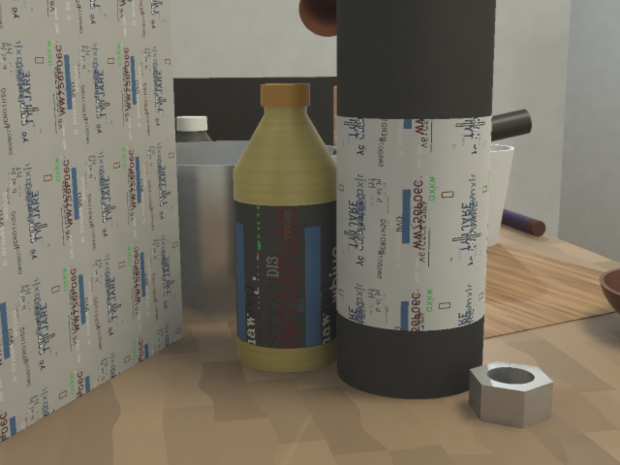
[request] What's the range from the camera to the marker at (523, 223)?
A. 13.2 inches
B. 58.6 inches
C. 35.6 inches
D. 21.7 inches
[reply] C
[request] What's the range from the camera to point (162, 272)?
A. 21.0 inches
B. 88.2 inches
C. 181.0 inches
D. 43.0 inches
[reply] A
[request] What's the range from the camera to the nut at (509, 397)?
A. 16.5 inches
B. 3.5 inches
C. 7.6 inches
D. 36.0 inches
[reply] A
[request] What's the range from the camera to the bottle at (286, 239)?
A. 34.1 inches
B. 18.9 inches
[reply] B
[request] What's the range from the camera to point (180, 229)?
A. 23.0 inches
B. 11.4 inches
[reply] A
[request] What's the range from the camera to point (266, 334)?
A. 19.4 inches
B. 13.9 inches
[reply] A
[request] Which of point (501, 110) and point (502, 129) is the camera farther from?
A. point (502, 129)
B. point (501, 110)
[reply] B
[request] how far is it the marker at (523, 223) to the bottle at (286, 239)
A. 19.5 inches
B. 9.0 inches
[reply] A
